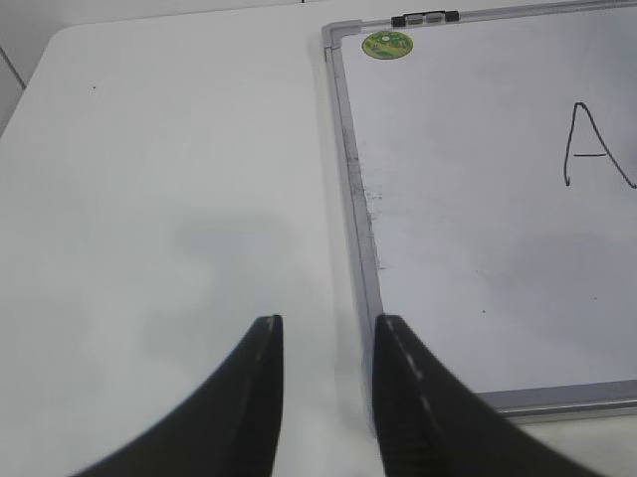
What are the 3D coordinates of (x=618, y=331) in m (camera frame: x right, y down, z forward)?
(0.196, 0.071, 0.322)

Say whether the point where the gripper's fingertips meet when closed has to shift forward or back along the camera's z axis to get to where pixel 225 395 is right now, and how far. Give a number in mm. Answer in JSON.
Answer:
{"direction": "back", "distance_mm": 39}

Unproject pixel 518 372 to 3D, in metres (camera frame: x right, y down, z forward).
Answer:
(0.126, 0.095, 0.311)

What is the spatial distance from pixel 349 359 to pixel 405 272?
7.8 cm

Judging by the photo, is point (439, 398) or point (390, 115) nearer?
point (439, 398)

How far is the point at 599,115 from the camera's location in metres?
0.450

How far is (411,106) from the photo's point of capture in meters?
0.480

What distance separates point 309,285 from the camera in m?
0.364

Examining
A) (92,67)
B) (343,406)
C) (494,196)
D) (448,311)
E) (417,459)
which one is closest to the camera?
(417,459)

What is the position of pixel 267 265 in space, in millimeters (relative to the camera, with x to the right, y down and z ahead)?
(-40, 34, 378)

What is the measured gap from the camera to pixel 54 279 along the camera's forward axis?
15.12 inches

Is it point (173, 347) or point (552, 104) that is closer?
point (173, 347)

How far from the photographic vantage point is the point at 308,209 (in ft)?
1.348

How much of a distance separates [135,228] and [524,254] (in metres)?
0.309

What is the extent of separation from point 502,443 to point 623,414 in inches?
11.32

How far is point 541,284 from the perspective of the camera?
34.7 centimetres

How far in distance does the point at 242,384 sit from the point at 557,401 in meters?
0.277

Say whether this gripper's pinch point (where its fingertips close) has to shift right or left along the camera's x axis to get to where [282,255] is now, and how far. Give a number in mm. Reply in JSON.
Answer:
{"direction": "left", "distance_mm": 31}

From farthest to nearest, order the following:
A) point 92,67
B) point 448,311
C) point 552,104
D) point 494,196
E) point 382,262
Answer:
point 92,67 → point 552,104 → point 494,196 → point 382,262 → point 448,311

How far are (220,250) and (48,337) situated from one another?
0.441ft

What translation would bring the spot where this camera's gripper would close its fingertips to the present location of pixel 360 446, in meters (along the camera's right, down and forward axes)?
(0.022, 0.098, 0.172)

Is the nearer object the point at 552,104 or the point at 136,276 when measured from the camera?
the point at 136,276

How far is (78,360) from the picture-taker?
13.39 inches

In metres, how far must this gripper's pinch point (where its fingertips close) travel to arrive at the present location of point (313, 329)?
0.225

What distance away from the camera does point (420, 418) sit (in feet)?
0.249

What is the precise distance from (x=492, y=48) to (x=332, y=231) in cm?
29.4

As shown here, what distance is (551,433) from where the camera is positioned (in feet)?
0.954
